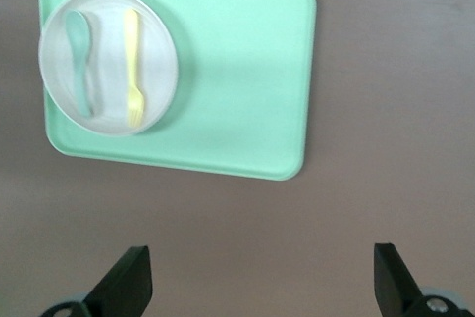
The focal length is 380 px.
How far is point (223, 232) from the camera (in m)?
0.560
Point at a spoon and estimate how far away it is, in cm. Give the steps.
Position in the image: (77, 26)
Edge pixels: (75, 10), (89, 117)
Size in pixels = √((89 − 75)² + (117 − 10)²) = 108 px
Actual size ≈ 14.7 cm
Distance = focal length × actual size / size in pixels = 380 × 14.7 / 108 = 51.7 cm
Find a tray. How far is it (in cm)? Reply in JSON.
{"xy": [240, 29], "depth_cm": 49.8}
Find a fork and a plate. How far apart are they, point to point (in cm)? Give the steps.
Fork: at (135, 100), depth ≈ 52.6 cm
Plate: at (103, 7), depth ≈ 51.0 cm
Gap across the image ≈ 13.1 cm
Depth gap = 52.6 − 51.0 = 1.6 cm
Total distance = √(gap across the image² + depth gap²) = √(13.1² + 1.6²) = 13.2 cm
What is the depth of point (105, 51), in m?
0.523
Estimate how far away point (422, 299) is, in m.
0.109
